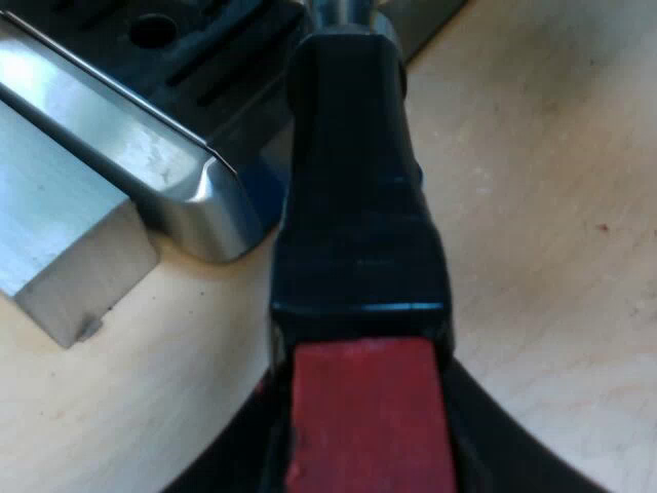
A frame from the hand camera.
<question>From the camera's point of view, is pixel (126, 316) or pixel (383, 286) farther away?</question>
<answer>Pixel (126, 316).</answer>
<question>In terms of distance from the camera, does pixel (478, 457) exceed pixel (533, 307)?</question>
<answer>No.</answer>
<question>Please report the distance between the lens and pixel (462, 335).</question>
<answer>Approximately 25.4 cm.</answer>
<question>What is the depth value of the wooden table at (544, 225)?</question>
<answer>Approximately 28.1 cm.</answer>
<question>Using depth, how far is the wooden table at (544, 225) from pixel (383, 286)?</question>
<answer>Approximately 21.0 cm.</answer>
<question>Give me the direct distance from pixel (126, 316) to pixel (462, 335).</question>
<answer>Approximately 13.7 cm.</answer>
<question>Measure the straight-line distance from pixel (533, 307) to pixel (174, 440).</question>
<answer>Approximately 15.3 cm.</answer>
